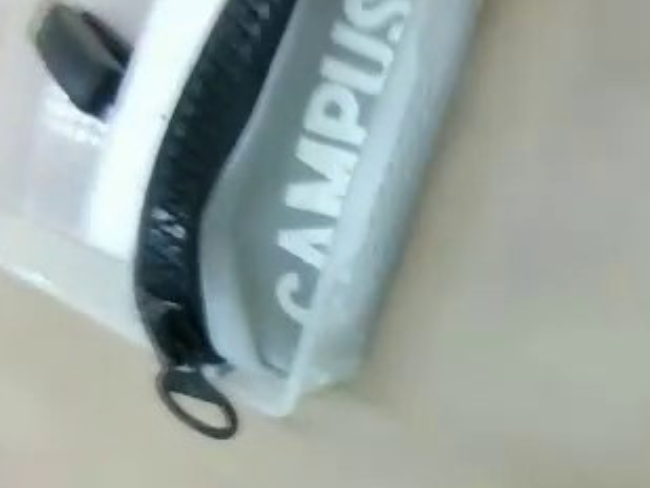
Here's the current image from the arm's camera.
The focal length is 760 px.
- Between the pouch @ x=331, y=152 and the point at x=51, y=329, what's the distance, in m? A rough figure will do. Digits only.
= 0.25
- Please tell me the depth of the pouch @ x=331, y=152 as seen from the camera. (in m) A rough figure will do. Digits only.
= 0.32
- Estimate the distance from the camera to the point at x=253, y=150. (in m) A rough figure will do. Digits only.
= 0.28
- Determine the distance from the point at x=253, y=150 to the point at x=64, y=381. (in m) A rough figure will do. Digits only.
= 0.25
- What distance is the point at x=51, y=329 from the camera at, in m? A rough figure will do. Digits only.
= 0.46
- How far from the camera would you say the point at x=522, y=192 is, in m? A rough figure will do. Digits only.
= 0.32
- What is the depth value of the point at x=215, y=444, in m? A rough figure will do. Digits only.
= 0.39
